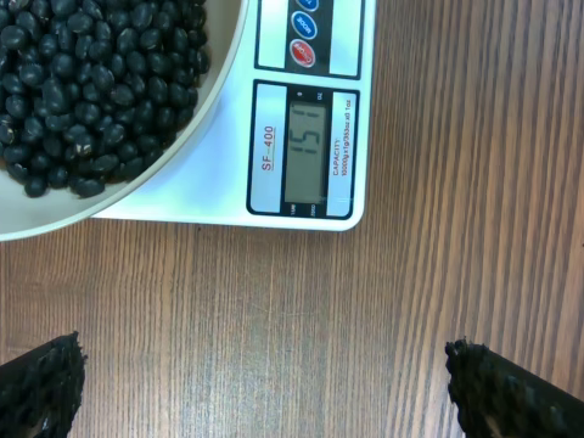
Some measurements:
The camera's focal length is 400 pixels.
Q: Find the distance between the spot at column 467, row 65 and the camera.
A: 8.9 in.
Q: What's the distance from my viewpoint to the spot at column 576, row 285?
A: 9.2 in.
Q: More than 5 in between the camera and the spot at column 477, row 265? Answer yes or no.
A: Yes.
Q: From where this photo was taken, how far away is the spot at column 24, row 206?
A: 6.0 in.
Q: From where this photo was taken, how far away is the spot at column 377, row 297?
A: 8.9 in.
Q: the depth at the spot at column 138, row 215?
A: 7.6 in.
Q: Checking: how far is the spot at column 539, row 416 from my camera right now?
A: 2.7 in.
